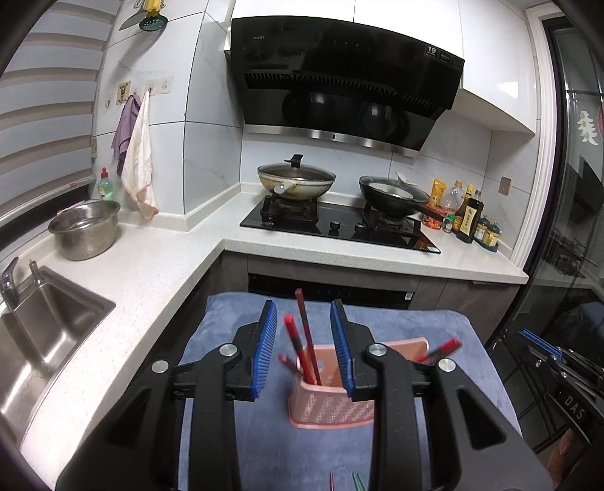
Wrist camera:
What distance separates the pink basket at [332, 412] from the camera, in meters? Approximately 0.250 m.
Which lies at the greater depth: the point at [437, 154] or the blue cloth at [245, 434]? The point at [437, 154].
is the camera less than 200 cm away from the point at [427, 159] Yes.
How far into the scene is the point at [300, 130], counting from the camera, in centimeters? Approximately 102.3 cm.
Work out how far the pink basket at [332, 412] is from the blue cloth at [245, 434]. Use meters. Approximately 0.139 m.
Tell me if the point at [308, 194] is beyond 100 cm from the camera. No.
